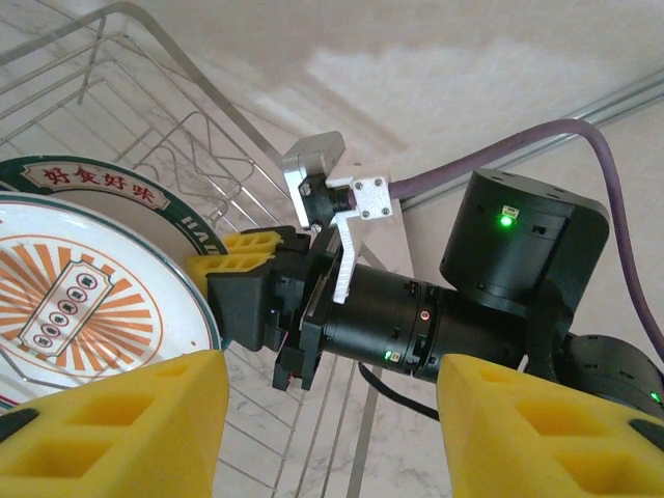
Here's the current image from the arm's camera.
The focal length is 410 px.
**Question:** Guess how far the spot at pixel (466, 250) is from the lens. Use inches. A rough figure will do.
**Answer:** Around 8 inches.

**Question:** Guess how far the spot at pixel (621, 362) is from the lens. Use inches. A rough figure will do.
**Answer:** Around 8 inches.

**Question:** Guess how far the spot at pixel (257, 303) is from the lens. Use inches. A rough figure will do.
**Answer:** Around 9 inches.

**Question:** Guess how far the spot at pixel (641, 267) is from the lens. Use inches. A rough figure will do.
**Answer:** Around 23 inches.

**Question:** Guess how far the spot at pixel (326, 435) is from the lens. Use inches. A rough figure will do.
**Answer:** Around 19 inches.

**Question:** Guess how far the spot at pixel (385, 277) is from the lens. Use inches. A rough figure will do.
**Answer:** Around 9 inches.

